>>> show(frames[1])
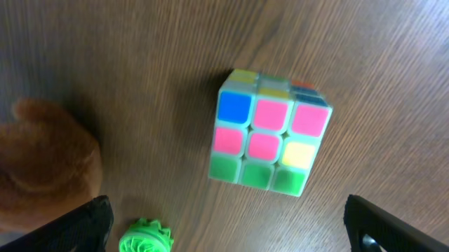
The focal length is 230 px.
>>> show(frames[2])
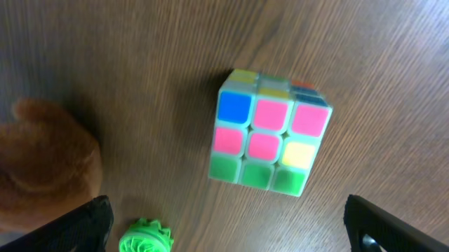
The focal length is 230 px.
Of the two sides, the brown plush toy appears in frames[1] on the left.
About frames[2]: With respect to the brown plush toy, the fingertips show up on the right side of the frame.
